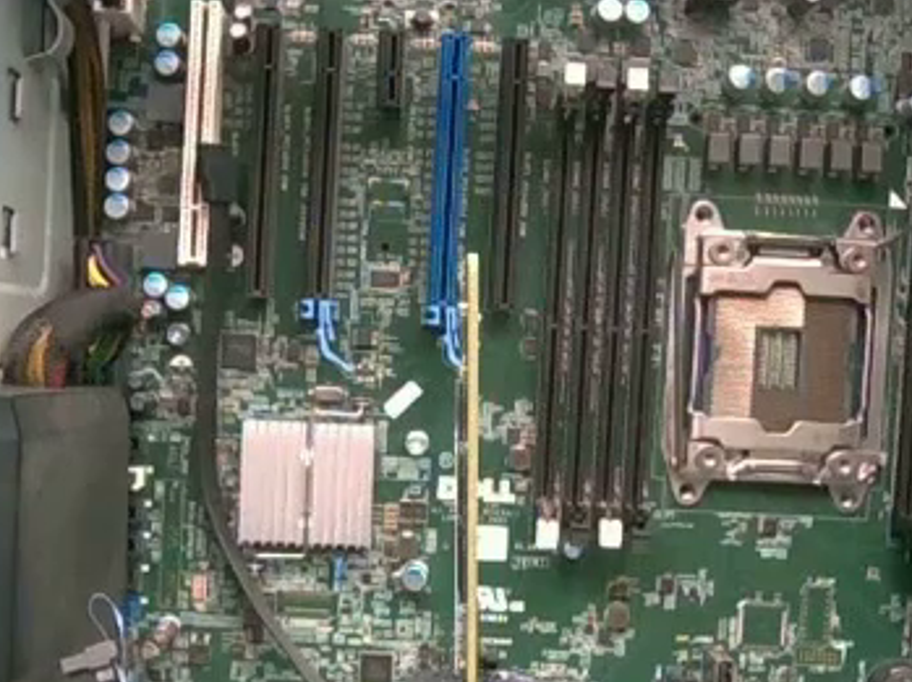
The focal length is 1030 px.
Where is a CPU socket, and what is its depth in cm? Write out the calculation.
Pixel: (777, 317)
Edge pixels: (773, 482), (781, 236)
Size in the image = sqrt((781 - 773)^2 + (482 - 236)^2) = 246 px
Actual size: about 8.3 cm
Distance from the camera = focal length * actual size / size in the image = 1030 * 8.3 / 246 = 34.8 cm
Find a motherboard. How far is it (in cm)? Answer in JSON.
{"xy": [685, 134], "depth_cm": 34.8}
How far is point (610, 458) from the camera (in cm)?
34.8
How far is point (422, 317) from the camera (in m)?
0.34
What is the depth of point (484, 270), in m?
0.35
